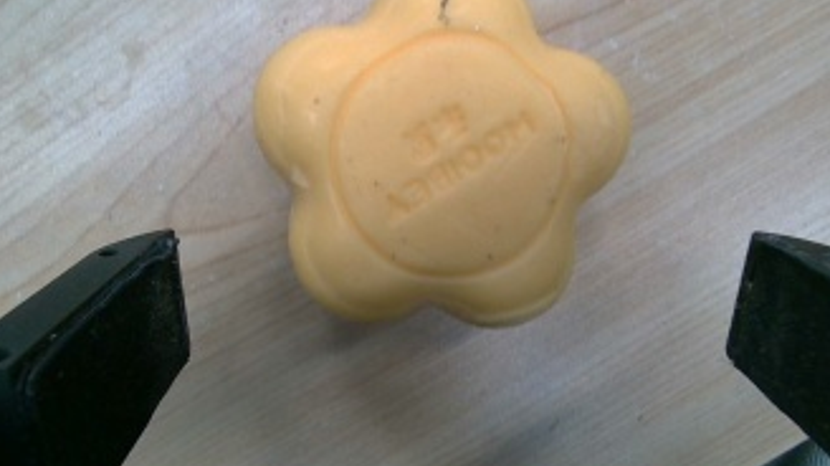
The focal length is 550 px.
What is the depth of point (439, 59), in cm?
8.3
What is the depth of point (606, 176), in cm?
9.4
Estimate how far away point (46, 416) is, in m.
0.059
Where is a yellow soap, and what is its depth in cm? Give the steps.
Location: (441, 127)
Edge pixels: (292, 256), (594, 62)
Span in the image = √((594 − 292)² + (256 − 62)²) = 359 px
True span ≈ 6.0 cm
Depth = focal length × true span ÷ span in the image = 550 × 6.0 ÷ 359 = 9.2 cm
